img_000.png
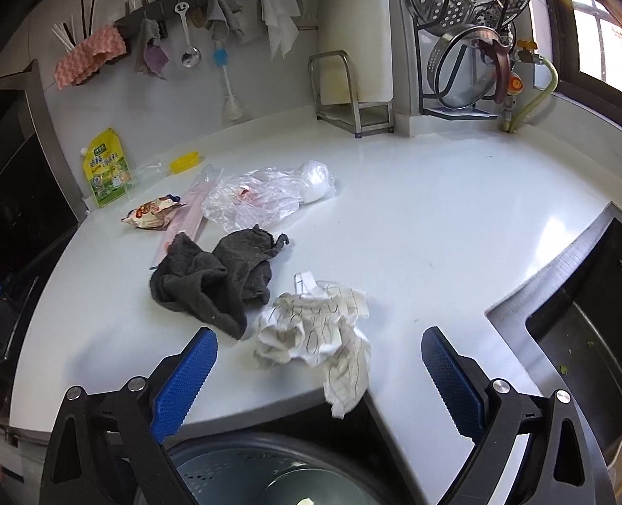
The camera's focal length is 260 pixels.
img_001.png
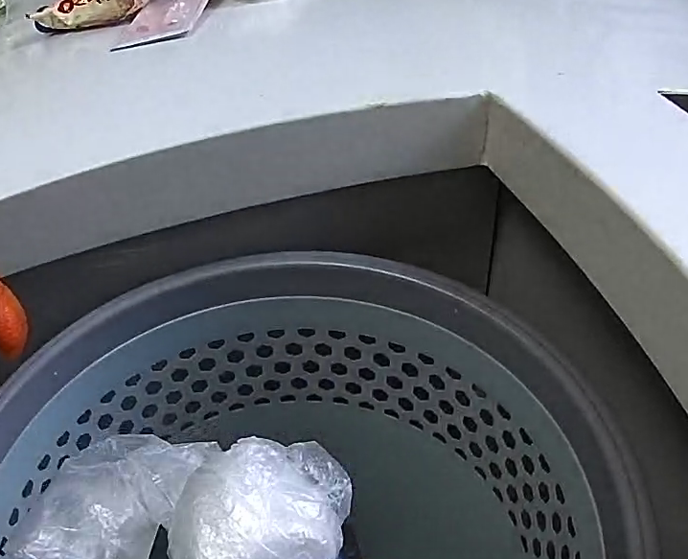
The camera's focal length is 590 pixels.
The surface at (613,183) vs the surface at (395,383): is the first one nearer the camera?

Yep.

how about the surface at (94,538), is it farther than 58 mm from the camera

Yep.

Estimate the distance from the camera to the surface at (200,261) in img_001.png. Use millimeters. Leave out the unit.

265

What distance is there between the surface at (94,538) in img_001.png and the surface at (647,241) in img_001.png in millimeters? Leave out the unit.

175

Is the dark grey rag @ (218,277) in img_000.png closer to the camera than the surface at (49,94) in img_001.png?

Yep.

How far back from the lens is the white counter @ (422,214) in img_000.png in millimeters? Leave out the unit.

233

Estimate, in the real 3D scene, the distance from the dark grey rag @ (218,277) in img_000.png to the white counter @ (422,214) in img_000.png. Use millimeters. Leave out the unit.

192

